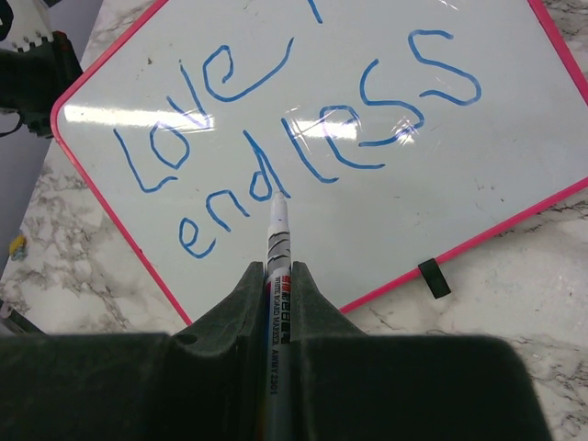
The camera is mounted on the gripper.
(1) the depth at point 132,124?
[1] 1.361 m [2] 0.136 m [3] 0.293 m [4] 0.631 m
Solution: [3]
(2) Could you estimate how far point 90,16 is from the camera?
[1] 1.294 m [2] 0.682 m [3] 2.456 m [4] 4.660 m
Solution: [2]
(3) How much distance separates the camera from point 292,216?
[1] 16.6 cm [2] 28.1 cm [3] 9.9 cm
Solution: [2]
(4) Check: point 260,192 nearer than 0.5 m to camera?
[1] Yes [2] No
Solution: [1]
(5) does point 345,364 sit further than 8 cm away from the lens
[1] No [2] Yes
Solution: [1]
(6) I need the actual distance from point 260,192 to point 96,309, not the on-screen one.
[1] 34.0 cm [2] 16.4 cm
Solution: [1]
